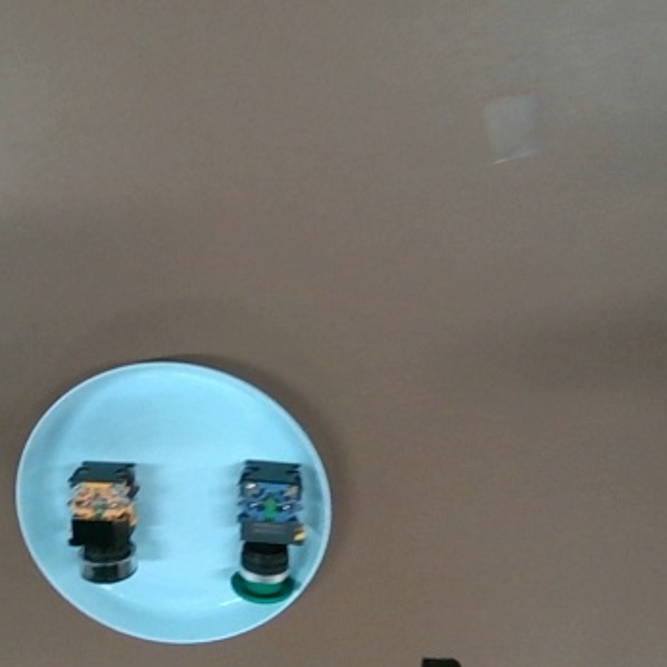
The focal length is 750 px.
For my lab report, what is the width of the blue plate at 189,423?
About 185 mm
What depth would a depth sensor at the camera report for the blue plate at 189,423?
About 434 mm
